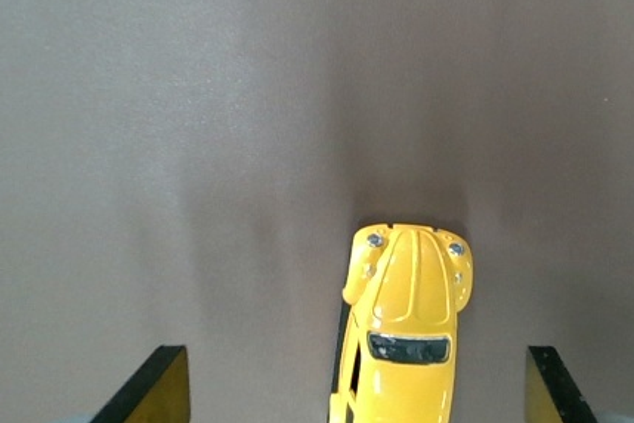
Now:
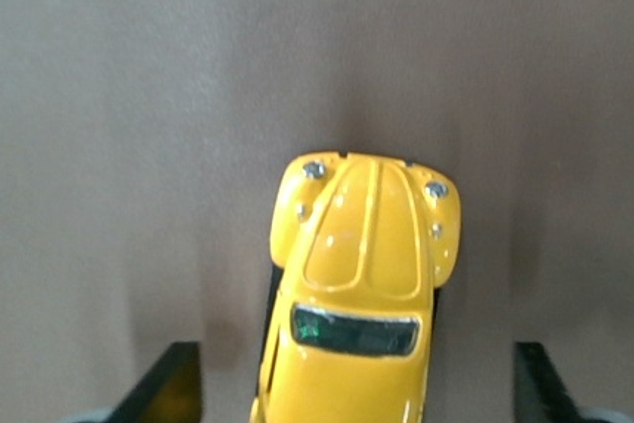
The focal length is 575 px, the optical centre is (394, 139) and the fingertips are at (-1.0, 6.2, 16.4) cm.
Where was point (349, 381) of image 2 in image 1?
[408, 381]
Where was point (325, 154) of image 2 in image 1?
[378, 226]
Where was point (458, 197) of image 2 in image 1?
[470, 252]
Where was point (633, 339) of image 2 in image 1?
[589, 337]
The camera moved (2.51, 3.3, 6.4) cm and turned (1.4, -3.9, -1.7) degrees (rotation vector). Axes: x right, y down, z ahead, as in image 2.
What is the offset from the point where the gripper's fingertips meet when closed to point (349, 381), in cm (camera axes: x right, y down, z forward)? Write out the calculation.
Same point in image 1: (408, 381)
Lens distortion: small
With the camera's turn undone = (408, 381) rotated by (-1.4, 3.9, 1.7) degrees = (440, 400)
Shift in x = 440 − 349 = 91 px
Pixels from centre = 440 − 394 = 46 px
Depth = (focal length × move right − pixels from centre × move ahead) ÷ shift = (575 × 2.51 − 46 × 6.4) ÷ 91 = (1443.25 − 294.4) ÷ 91 = 1148.85 ÷ 91 = 12.6 cm
Right of the camera = (x − centre x) × depth ÷ focal length = (349 − 394) × 12.6 ÷ 575 = -1.0 cm
Down from the camera = (y − centre y) × depth ÷ focal length = (381 − 139) × 12.6 ÷ 575 = 5.3 cm
Offset = (right, down, depth) − fingertips = (-1.0, 5.3, 12.6) − (-1.0, 6.2, 16.4) = (0.0, -0.9, -3.8) cm
Is that point where the fingertips would close? maybe
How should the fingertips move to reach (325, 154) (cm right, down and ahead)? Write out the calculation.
Same point in image 1: (378, 226)
Lens distortion: small
With the camera's turn undone = (378, 226) rotated by (-1.4, 3.9, 1.7) degrees = (414, 241)
Shift in x = 414 − 325 = 89 px
Pixels from centre = 414 − 394 = 20 px
Depth = (focal length × move right − pixels from centre × move ahead) ÷ shift = (575 × 2.51 − 20 × 6.4) ÷ 89 = (1443.25 − 128) ÷ 89 = 1315.25 ÷ 89 = 14.8 cm
Right of the camera = (x − centre x) × depth ÷ focal length = (325 − 394) × 14.8 ÷ 575 = -1.8 cm
Down from the camera = (y − centre y) × depth ÷ focal length = (154 − 139) × 14.8 ÷ 575 = 0.4 cm
Offset = (right, down, depth) − fingertips = (-1.8, 0.4, 14.8) − (-1.0, 6.2, 16.4) = (-0.8, -5.8, -1.6) cm
Is that point where the fingertips would close? no
